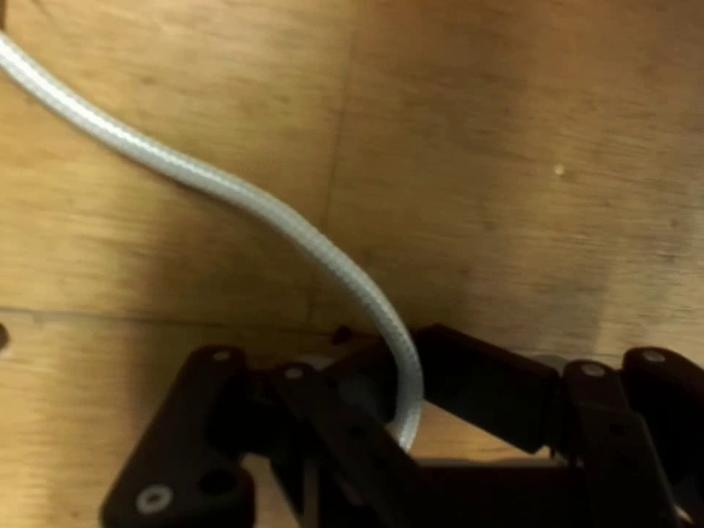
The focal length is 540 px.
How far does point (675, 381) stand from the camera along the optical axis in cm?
12.1

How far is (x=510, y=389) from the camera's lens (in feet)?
0.394

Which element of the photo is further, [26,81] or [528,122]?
[528,122]

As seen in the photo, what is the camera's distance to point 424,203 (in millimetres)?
148

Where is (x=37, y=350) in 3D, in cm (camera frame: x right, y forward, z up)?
(-7.9, 13.1, -2.2)

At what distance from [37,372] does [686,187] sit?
7.46 inches

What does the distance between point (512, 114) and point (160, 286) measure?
0.342 feet

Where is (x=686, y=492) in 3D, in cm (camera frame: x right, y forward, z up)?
(6.5, 10.9, -4.5)

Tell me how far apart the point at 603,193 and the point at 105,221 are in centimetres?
13.7

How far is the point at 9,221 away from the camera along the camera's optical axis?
123 mm

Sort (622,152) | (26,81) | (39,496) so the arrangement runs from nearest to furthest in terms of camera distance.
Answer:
1. (26,81)
2. (39,496)
3. (622,152)

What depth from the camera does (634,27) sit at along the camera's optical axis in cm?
15.1

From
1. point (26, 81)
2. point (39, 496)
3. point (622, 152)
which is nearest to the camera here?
point (26, 81)

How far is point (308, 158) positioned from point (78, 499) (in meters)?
0.111

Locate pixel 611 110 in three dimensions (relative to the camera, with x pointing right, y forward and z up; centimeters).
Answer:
(7.2, 15.5, 4.3)

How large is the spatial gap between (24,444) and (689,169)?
0.202 m

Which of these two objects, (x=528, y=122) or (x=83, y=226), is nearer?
(x=83, y=226)

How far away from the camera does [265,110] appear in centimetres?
13.2

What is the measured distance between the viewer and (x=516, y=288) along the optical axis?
161mm

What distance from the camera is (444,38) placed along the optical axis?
0.457ft

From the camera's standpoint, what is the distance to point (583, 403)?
10.7cm

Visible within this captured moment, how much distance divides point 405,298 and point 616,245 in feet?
0.218
